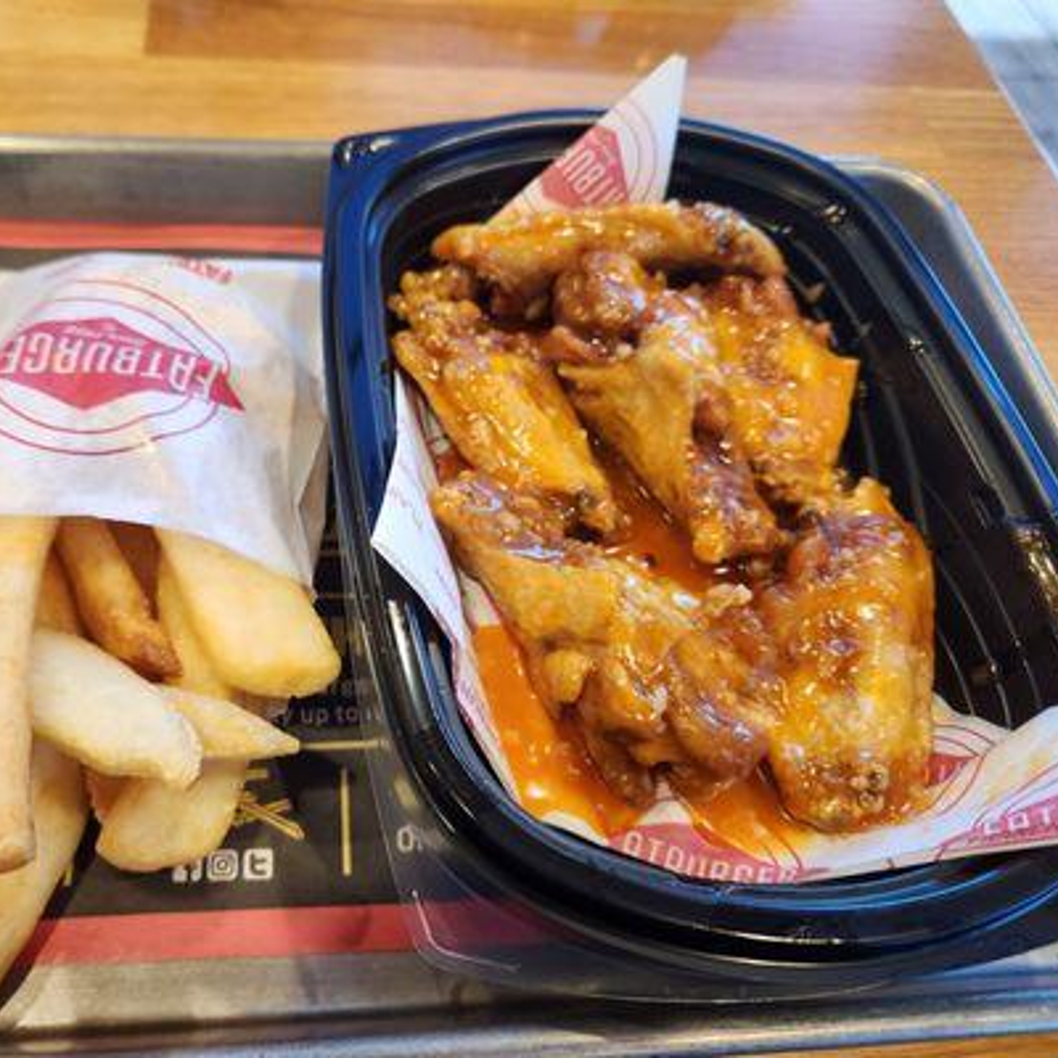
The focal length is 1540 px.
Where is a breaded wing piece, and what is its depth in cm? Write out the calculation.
Location: (853, 665)
Edge pixels: (847, 829), (863, 480)
Span in the image = √((863 - 847)² + (829 - 480)²) = 349 px
Actual span ≈ 7.6 cm
Distance from the camera = focal length × actual span / span in the image = 1540 × 7.6 / 349 = 33.5 cm
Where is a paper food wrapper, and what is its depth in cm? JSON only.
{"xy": [138, 408], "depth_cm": 35.8}
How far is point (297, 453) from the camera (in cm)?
39.1
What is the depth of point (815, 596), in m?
0.347
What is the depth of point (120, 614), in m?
0.332
